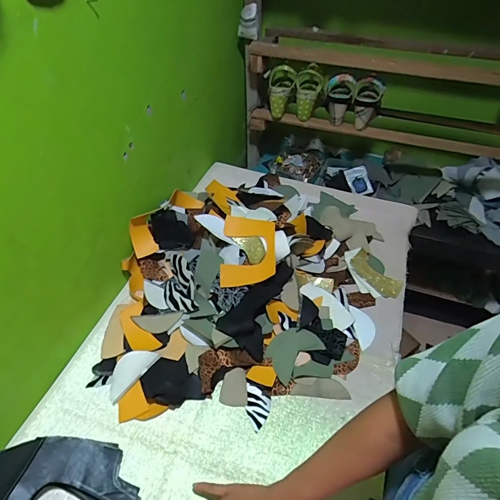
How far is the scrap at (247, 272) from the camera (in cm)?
75.2
